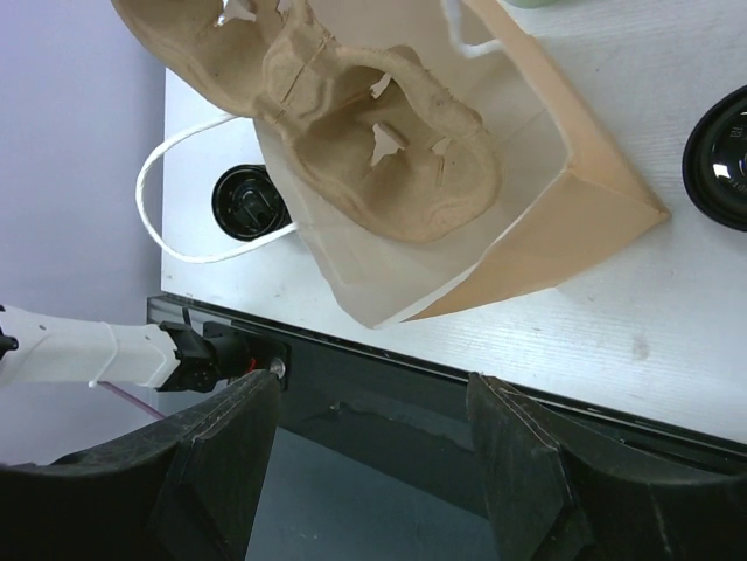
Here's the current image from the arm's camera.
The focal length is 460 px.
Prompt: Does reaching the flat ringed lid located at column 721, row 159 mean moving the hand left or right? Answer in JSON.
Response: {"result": "right"}

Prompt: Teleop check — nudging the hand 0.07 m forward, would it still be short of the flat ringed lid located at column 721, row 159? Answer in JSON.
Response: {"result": true}

